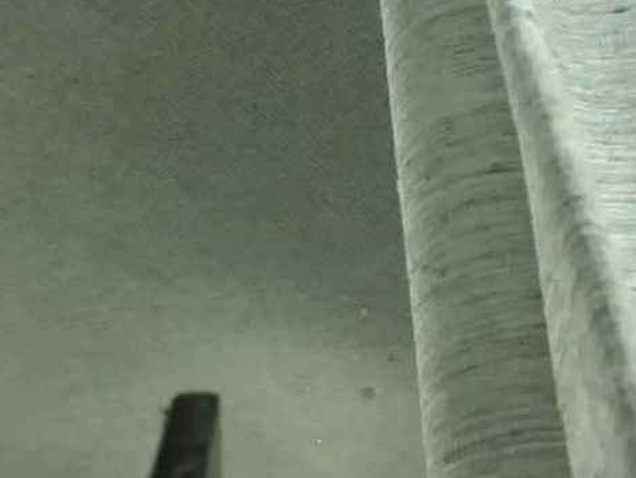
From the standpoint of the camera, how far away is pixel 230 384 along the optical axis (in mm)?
2545

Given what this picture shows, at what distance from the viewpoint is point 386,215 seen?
2145mm

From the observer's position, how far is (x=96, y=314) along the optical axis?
2362 millimetres

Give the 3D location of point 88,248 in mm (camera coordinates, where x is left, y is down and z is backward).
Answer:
(510, 22, -2213)

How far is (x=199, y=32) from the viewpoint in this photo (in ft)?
6.032

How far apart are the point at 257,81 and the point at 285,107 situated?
0.254ft

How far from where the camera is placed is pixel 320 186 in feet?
6.863

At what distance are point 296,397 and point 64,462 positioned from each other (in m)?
0.734

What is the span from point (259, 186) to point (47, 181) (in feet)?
1.446

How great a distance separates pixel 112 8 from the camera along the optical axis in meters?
1.808

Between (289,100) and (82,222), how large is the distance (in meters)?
0.553

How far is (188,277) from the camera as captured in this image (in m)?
2.279

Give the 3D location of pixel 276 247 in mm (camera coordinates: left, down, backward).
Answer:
(91, 19, -2209)

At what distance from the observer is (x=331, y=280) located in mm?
2273

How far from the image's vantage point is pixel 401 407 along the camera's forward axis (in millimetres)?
2598

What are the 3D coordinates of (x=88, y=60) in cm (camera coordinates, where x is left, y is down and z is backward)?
(42.9, -33.1, -188.4)
